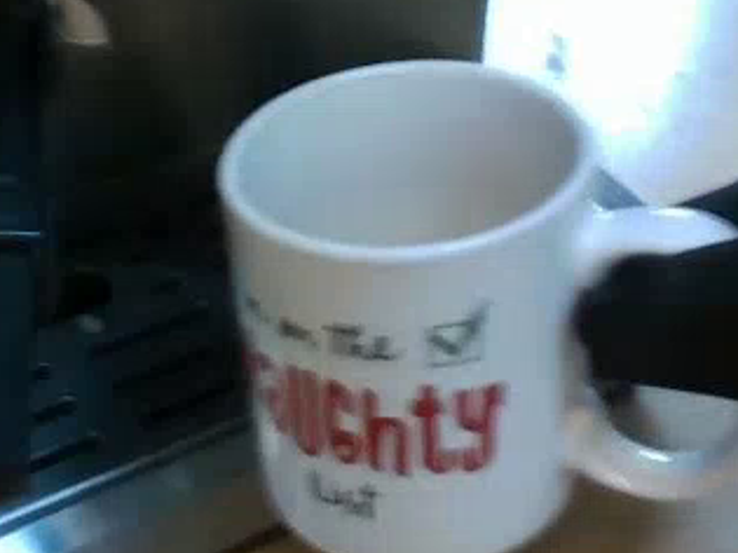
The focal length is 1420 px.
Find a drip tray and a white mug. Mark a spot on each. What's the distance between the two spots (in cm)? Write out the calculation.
Drip tray: pixel (139, 366), depth ≈ 42.3 cm
White mug: pixel (420, 458), depth ≈ 30.9 cm
Gap across the image ≈ 7.4 cm
Depth gap = 42.3 - 30.9 = 11.4 cm
Total distance = √(gap across the image² + depth gap²) = √(7.4² + 11.4²) = 13.6 cm
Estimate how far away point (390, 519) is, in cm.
32.3
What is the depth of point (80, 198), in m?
0.47
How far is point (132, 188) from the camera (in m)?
0.47
